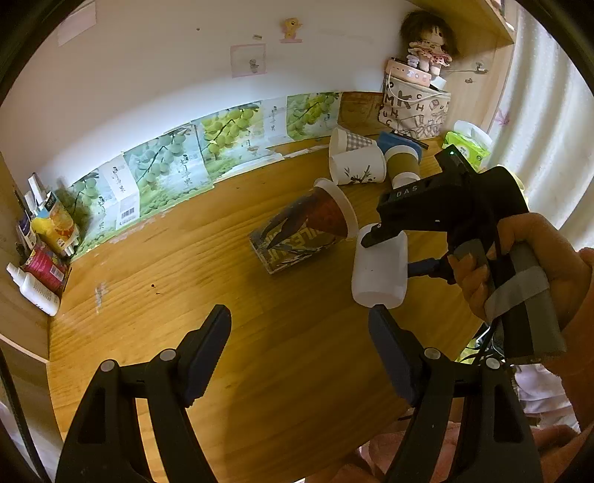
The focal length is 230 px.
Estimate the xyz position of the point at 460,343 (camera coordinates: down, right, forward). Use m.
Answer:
(0.121, 0.207, 0.218)

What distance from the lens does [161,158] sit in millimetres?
374

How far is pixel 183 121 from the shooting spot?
1.135ft

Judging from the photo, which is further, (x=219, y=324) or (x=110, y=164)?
(x=110, y=164)

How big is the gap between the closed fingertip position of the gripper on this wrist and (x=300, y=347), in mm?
119

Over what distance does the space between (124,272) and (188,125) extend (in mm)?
290

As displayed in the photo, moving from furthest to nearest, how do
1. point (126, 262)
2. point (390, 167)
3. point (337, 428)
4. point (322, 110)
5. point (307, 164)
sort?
point (322, 110) > point (307, 164) > point (390, 167) > point (126, 262) > point (337, 428)

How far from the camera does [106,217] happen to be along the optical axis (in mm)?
342

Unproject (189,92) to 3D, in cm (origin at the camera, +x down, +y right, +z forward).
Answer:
(-28.4, -19.6, 31.0)

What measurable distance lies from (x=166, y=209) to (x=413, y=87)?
0.63 m

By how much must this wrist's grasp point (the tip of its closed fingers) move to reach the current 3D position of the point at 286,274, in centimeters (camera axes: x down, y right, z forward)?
(-0.4, -1.3, 14.9)

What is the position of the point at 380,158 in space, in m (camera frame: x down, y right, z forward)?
(-0.148, 0.137, 0.339)

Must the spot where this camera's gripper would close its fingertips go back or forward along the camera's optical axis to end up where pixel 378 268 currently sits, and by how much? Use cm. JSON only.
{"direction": "forward", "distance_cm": 9.7}

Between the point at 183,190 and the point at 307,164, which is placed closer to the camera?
the point at 183,190

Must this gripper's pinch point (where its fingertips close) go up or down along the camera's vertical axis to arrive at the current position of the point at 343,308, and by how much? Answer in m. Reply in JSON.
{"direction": "down", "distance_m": 0.035}

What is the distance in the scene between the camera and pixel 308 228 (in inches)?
9.52

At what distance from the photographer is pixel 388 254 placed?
0.766 ft

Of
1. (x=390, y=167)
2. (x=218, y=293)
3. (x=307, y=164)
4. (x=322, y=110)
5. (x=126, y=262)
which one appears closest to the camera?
(x=218, y=293)

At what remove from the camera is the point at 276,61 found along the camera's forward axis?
34.1cm

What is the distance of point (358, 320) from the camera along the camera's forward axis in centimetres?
24.5

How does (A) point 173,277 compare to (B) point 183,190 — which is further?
(B) point 183,190

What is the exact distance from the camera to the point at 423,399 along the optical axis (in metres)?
0.05

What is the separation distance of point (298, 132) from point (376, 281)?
1.407ft

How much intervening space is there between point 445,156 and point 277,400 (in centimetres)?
28.9

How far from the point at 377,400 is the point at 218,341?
7.54 inches

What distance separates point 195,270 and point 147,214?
0.17 m

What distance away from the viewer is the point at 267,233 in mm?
241
